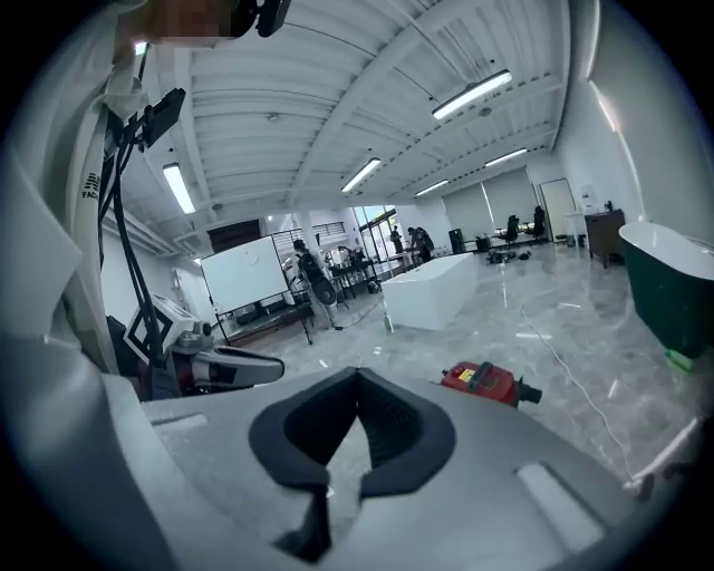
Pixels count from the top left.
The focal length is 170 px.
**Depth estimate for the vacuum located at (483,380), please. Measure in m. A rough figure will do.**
approximately 0.44 metres

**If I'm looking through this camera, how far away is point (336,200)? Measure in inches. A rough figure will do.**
approximately 168 inches

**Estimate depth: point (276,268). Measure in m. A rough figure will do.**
approximately 2.39 metres

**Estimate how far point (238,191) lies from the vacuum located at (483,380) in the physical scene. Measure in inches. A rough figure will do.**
approximately 158 inches

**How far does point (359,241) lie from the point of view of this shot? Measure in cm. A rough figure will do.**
approximately 504 centimetres

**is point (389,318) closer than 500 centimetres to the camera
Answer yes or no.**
yes

